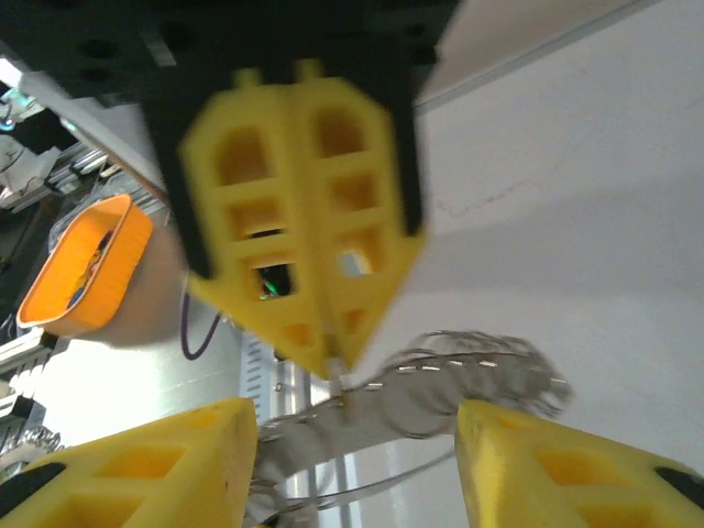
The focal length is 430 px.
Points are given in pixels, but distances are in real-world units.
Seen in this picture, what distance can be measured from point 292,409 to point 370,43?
403 millimetres

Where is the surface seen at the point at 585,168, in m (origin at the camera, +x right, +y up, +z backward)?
(0.240, 0.097, -0.437)

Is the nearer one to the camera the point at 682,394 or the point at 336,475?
the point at 682,394

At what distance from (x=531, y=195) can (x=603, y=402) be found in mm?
218

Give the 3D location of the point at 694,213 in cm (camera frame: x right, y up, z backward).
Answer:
(29.2, 4.2, -36.3)

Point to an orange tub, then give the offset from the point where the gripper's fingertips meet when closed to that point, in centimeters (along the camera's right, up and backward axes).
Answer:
(83, 265), offset (-47.6, 3.1, -66.9)

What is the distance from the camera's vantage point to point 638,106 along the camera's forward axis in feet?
1.48

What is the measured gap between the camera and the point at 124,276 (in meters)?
0.68

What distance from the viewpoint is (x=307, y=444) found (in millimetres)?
120

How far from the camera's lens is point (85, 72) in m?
0.09

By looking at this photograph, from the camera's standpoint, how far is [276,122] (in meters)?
0.08

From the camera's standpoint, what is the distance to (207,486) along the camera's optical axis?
66mm

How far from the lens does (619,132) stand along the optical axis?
0.44 m

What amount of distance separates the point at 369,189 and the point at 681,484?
7.0 cm

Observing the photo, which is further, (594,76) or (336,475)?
(594,76)

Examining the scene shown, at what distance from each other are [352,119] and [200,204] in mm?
34

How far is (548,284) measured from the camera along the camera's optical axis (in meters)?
0.39
